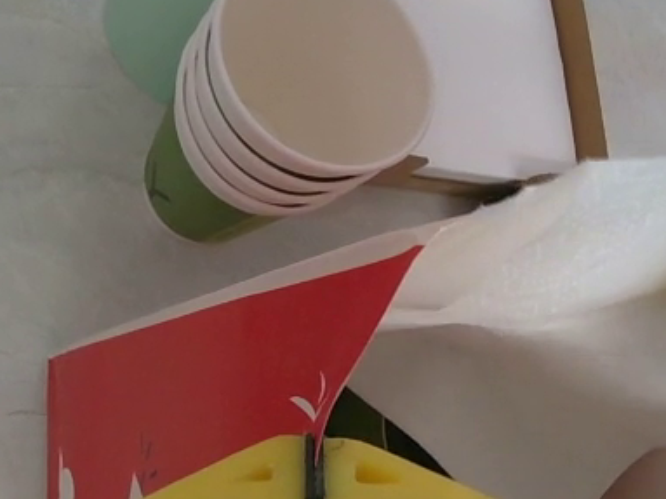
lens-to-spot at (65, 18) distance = 358 mm
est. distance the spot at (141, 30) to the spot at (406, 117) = 153 mm
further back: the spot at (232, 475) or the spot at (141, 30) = the spot at (141, 30)
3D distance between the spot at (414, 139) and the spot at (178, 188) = 111 mm
